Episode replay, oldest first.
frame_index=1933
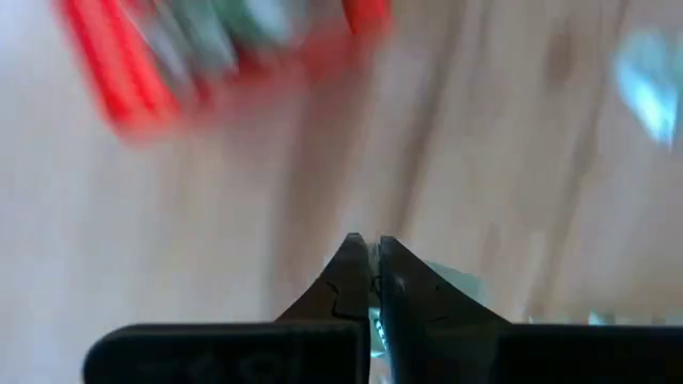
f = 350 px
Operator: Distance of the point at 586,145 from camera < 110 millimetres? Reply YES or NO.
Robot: NO
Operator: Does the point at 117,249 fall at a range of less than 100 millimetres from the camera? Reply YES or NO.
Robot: NO
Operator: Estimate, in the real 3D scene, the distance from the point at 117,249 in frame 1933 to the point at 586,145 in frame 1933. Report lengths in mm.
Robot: The 3D distance between the point at 117,249 in frame 1933 and the point at 586,145 in frame 1933 comes to 309 millimetres.
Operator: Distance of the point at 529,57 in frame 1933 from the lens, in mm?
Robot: The distance from the camera to the point at 529,57 in frame 1933 is 210 millimetres.
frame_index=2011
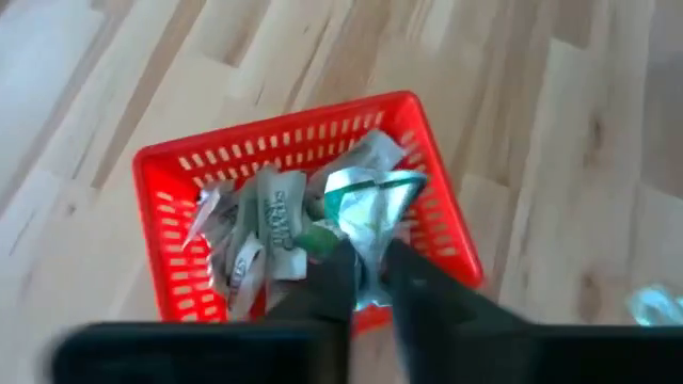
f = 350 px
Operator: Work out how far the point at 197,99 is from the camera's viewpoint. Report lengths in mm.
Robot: The point at 197,99 sits 236 millimetres from the camera.
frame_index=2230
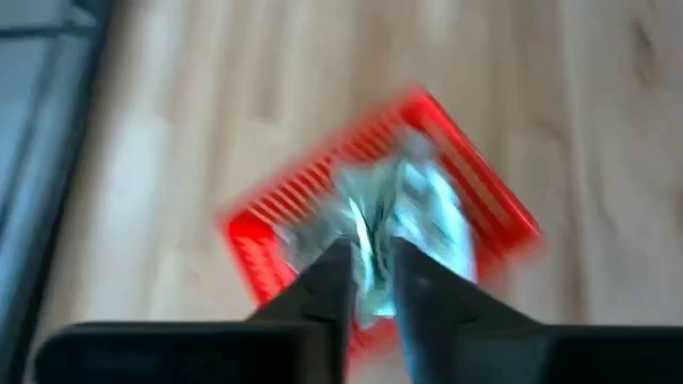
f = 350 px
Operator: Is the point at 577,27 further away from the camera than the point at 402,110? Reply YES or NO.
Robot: YES
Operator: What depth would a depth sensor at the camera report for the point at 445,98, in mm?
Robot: The estimated depth of the point at 445,98 from the camera is 266 millimetres.
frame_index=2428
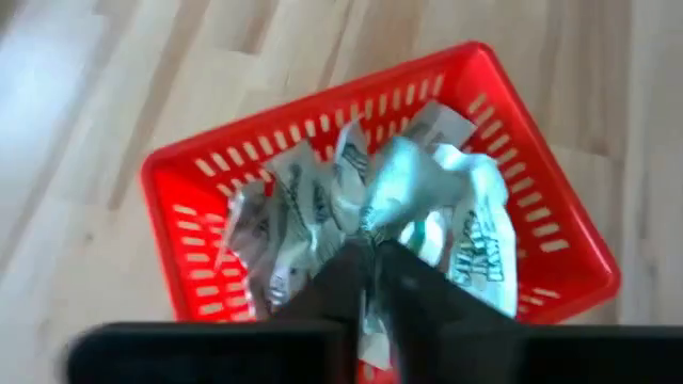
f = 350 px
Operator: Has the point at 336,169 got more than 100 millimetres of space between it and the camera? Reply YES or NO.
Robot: YES
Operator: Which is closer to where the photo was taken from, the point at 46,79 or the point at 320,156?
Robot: In this photo, of the point at 46,79 and the point at 320,156, the one closer to the camera is the point at 320,156.
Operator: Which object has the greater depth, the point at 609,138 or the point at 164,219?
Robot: Seen from the camera, of the point at 609,138 and the point at 164,219 the further one is the point at 609,138.
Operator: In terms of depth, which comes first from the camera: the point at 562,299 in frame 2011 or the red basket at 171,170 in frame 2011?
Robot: Of the point at 562,299 in frame 2011 and the red basket at 171,170 in frame 2011, the one in front from the camera's view is the red basket at 171,170 in frame 2011.
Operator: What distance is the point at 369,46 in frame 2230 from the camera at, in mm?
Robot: The point at 369,46 in frame 2230 appears at a camera distance of 290 millimetres.
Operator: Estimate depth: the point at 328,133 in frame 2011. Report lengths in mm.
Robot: Judging by eye, the point at 328,133 in frame 2011 is 203 millimetres from the camera.
